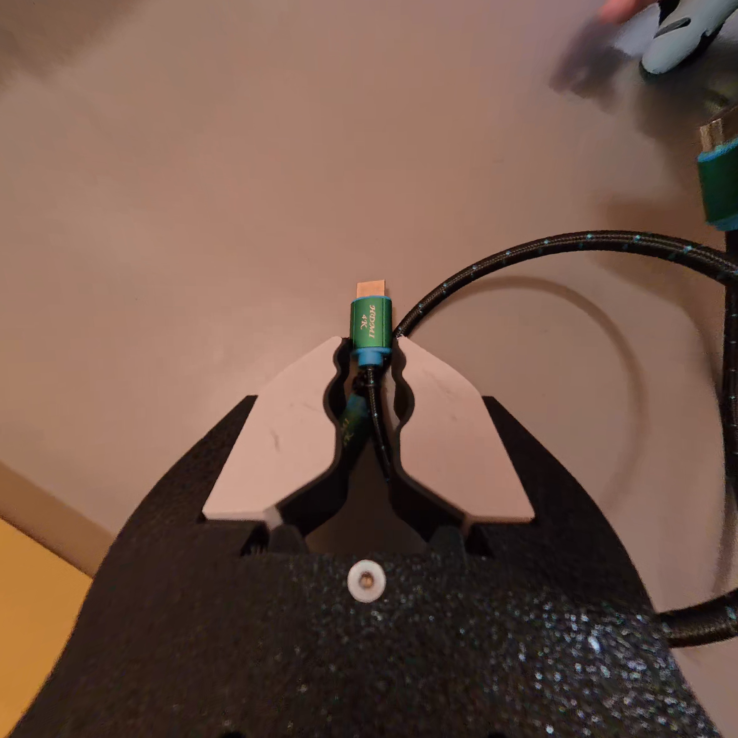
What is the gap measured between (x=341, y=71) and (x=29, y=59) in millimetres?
159

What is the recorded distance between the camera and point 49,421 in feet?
0.458

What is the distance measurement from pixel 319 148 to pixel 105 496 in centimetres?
19.6

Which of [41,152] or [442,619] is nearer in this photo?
[442,619]

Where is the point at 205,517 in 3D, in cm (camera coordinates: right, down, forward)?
(-3.3, 3.0, 6.2)

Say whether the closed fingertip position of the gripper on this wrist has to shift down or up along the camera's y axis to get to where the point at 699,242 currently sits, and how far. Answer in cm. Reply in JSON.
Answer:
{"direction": "up", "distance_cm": 5.7}

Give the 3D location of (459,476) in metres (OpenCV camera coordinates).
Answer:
(0.020, 0.024, 0.070)

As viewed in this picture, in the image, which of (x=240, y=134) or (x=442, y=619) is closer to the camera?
(x=442, y=619)

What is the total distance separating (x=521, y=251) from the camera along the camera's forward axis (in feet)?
0.448

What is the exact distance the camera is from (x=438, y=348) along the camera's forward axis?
15.4cm

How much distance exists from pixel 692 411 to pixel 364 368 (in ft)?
0.549

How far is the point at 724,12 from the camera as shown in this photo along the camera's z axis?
0.143 meters

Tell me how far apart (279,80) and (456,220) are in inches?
4.76

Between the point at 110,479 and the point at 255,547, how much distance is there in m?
0.122

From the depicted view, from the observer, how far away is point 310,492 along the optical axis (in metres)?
0.067

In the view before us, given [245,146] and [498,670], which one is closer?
[498,670]

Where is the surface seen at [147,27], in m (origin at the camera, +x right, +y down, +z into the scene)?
(-0.118, -0.182, 0.165)

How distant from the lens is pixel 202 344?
148 mm

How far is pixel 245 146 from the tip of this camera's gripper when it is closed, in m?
0.124

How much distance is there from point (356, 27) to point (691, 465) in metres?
0.290

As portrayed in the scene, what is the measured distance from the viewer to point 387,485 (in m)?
0.145

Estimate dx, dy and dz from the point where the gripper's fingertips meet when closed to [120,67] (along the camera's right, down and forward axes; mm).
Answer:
(-129, -146, 18)

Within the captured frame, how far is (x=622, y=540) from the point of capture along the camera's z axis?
0.482ft

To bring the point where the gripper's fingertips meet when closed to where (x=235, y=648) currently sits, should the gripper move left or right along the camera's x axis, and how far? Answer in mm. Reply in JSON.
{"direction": "left", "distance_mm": 18}

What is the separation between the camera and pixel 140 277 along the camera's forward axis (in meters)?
0.150
